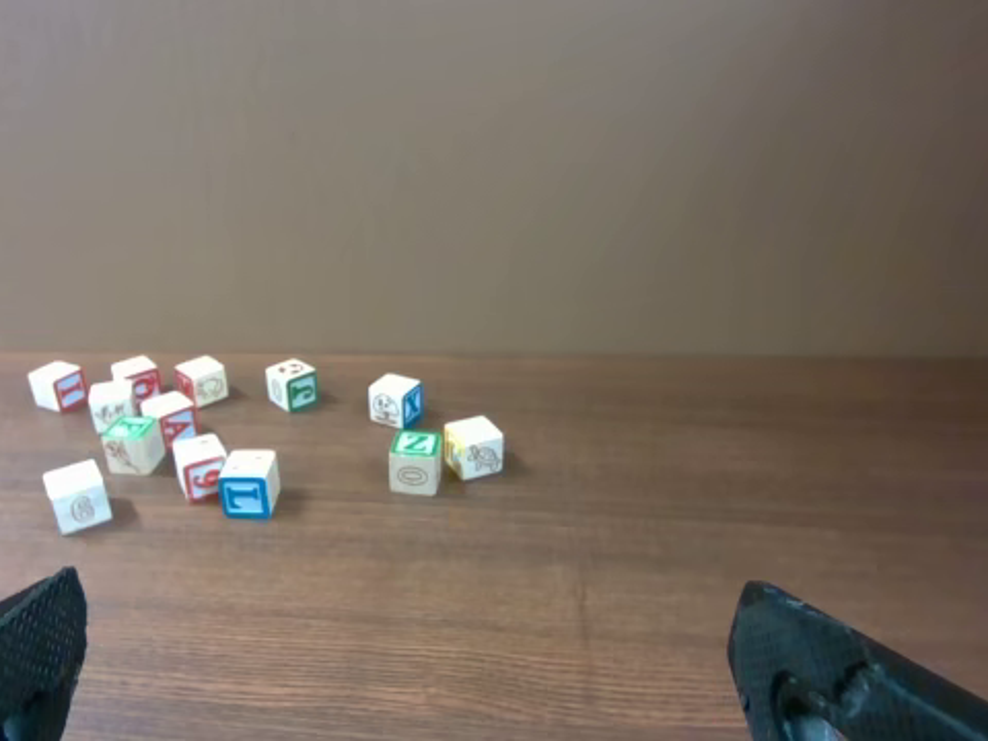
The true width of the blue-edged cube at pixel [248, 476] is 4 cm.
